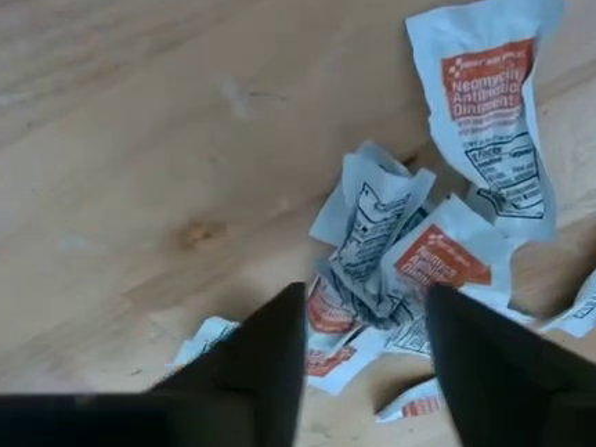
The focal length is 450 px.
From where the picture was taken, point (295, 260) is about five inches away.
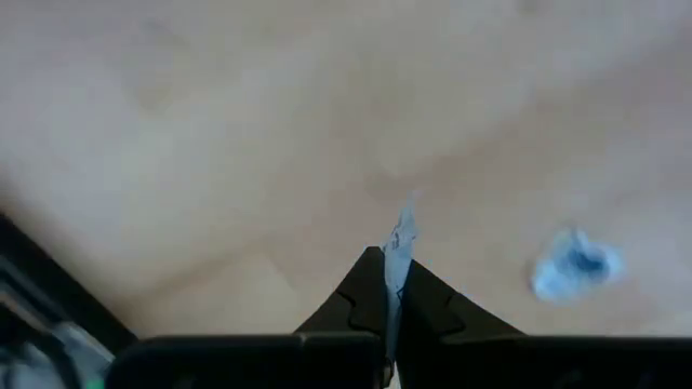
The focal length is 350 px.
From where the picture was taken, point (61, 84) is about seven inches away.
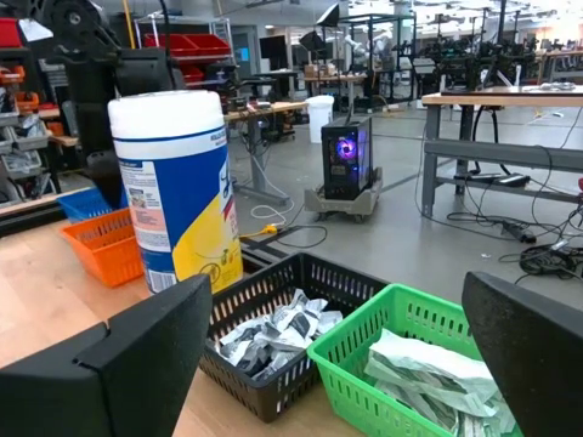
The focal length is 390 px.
From where the picture was taken, point (524, 171) is about one hundred eight inches away.
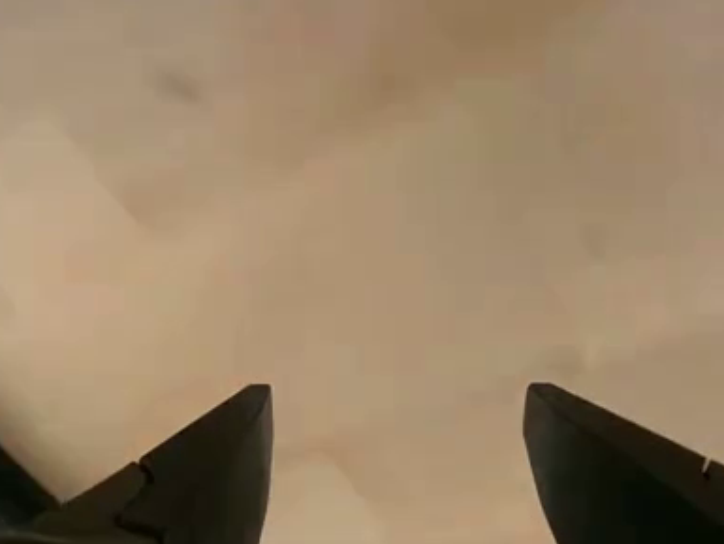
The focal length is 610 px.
From where the picture was taken, point (104, 447) is about nine inches away.
